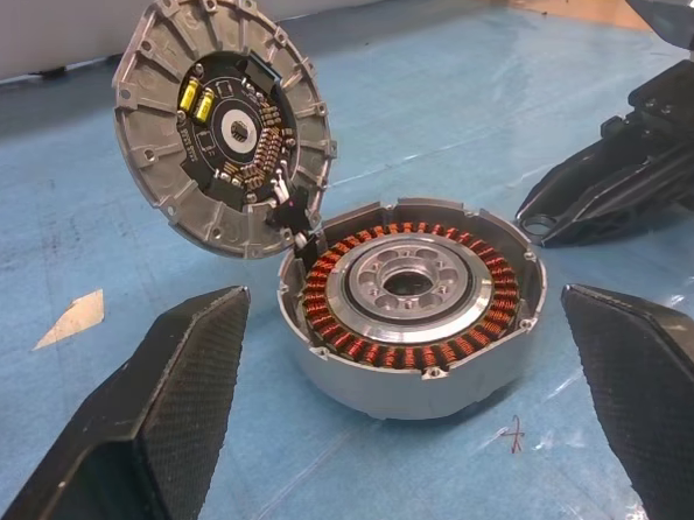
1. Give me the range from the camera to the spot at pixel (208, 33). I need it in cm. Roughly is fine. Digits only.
14
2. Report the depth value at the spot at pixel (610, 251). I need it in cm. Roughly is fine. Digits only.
21
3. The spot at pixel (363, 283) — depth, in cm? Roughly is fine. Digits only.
16
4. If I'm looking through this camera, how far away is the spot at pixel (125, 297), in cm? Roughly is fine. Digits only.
23
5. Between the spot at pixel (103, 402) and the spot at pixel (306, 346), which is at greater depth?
spot at pixel (306, 346)
